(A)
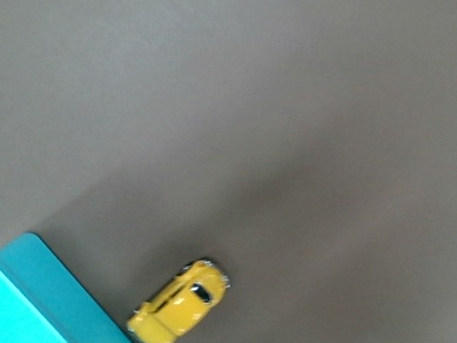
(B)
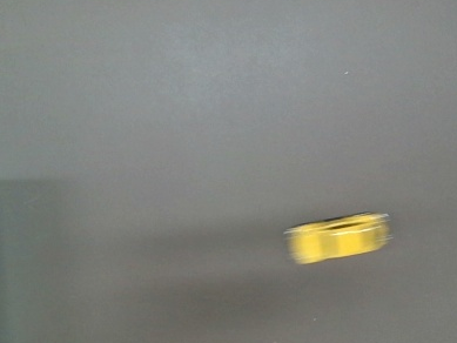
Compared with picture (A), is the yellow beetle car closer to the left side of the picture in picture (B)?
No.

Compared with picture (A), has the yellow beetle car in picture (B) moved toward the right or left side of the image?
Right.

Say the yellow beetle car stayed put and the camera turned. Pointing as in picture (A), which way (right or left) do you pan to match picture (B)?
Left.

